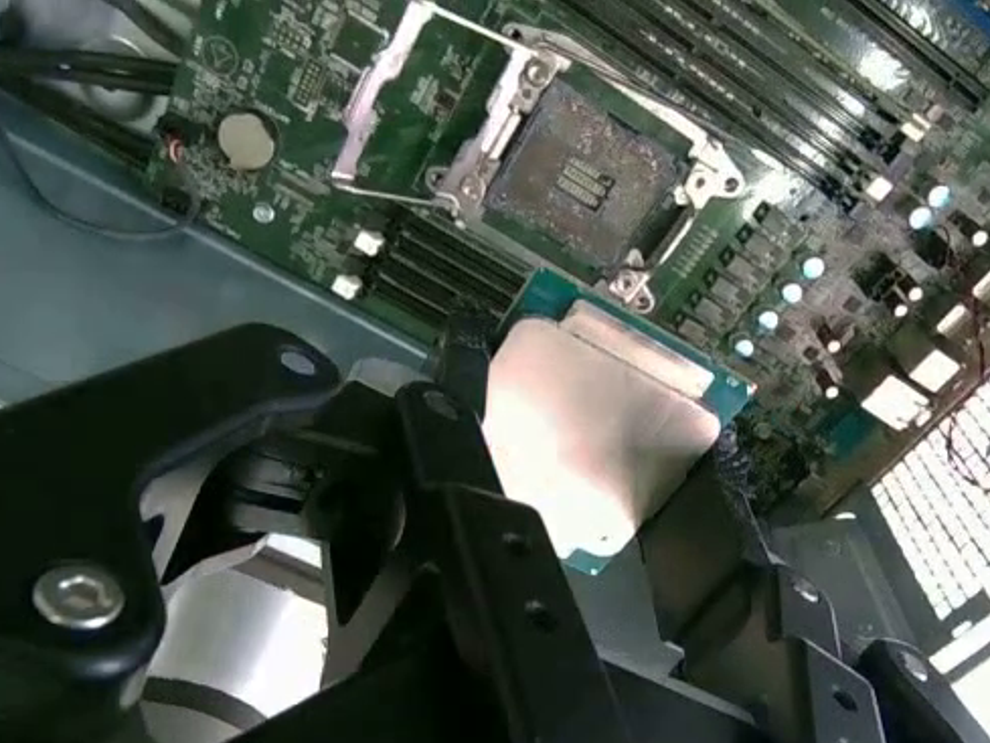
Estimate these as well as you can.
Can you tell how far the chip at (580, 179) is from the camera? 29.8 cm
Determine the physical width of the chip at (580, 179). 5.7 cm
